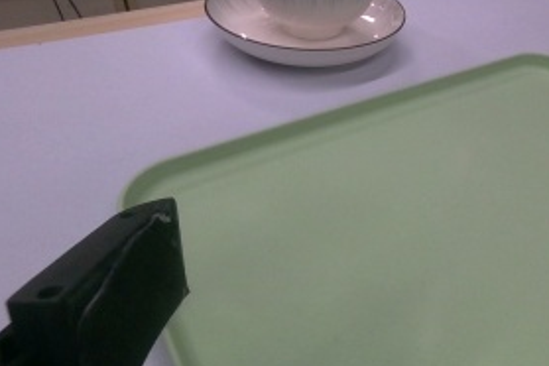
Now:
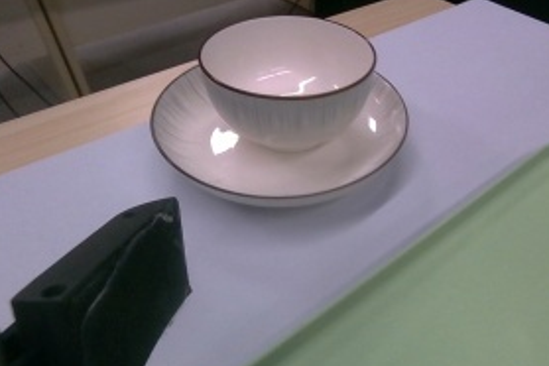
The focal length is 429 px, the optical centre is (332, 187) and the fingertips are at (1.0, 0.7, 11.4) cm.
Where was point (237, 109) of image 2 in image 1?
out of view
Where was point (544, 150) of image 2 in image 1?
[517, 56]
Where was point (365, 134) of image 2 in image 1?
[365, 28]
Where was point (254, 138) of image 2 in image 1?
[282, 19]
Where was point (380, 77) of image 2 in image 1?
out of view
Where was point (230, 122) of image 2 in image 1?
[263, 0]
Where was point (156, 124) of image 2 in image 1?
[209, 8]
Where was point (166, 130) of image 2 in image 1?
[216, 13]
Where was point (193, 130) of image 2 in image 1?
[236, 20]
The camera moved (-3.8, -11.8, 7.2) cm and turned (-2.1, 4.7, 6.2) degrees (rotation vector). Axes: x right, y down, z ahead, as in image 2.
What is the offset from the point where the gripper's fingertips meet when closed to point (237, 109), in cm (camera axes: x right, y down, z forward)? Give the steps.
Match in image 1: out of view, so can't triangulate
Estimated depth ≈ 25.4 cm
Right of the camera = (x − centre x) × depth / focal length = (237 − 332) × 25.4 / 429 = -5.6 cm
Down from the camera = (y − centre y) × depth / focal length = (109 − 187) × 25.4 / 429 = -4.6 cm
From the fingertips = (right, down, depth) − fingertips = (-5.6, -4.6, 25.4) − (1.0, 0.7, 11.4) = (-6.6, -5.3, 14.0) cm
Between the fingers? no
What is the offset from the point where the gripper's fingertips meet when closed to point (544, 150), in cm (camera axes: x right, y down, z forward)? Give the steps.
Match in image 1: (517, 56)
Lens distortion: small
Without the rotation = (517, 56) rotated by (2.1, -4.7, -6.2) degrees = (463, 26)
Parallax in y = 26 − 150 = -124 px
Pixels from centre = 26 − 187 = -161 px
Depth = (focal length × move down − pixels from centre × move ahead) / parallax = (429 × (-11.8) − (-161) × 7.2) / (-124) = (-5062.2 − (-1159.2)) / (-124) = -3903 / (-124) = 31.5 cm
Right of the camera = (x − centre x) × depth / focal length = (544 − 332) × 31.5 / 429 = 15.6 cm
Down from the camera = (y − centre y) × depth / focal length = (150 − 187) × 31.5 / 429 = -2.7 cm
From the fingertips = (right, down, depth) − fingertips = (15.6, -2.7, 31.5) − (1.0, 0.7, 11.4) = (14.6, -3.4, 20.1) cm
Between the fingers? no
